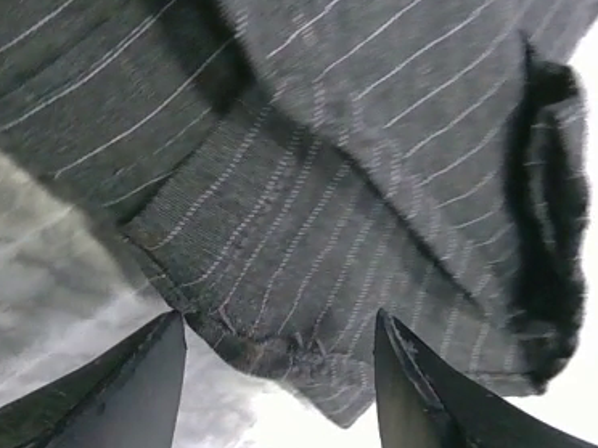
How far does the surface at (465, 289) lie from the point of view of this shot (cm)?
19.5 centimeters
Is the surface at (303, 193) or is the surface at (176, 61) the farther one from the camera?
The surface at (303, 193)
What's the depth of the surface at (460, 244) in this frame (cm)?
18.9 centimeters
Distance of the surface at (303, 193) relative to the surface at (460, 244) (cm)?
6.0 centimeters
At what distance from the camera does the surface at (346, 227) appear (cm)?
16.5 centimeters
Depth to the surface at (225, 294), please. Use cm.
14.9 centimeters
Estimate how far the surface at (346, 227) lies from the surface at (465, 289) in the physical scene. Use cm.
5.3 centimeters
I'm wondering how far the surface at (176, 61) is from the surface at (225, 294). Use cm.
5.4 centimeters
